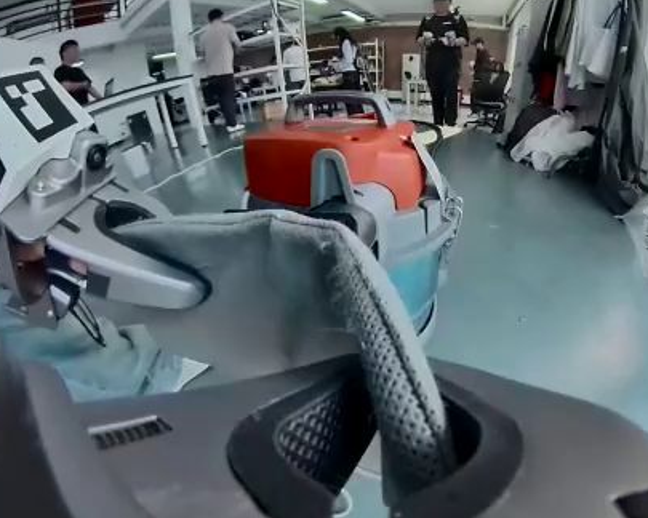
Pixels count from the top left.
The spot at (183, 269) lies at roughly 148 mm from the camera.
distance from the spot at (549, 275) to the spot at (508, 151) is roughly 1406 mm
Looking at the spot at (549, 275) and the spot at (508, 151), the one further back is the spot at (508, 151).
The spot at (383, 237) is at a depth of 224 mm.
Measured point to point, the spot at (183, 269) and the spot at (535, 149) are 1768 mm apart.
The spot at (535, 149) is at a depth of 1027 mm.
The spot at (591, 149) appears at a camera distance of 772 mm.
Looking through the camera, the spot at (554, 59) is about 803 mm away.
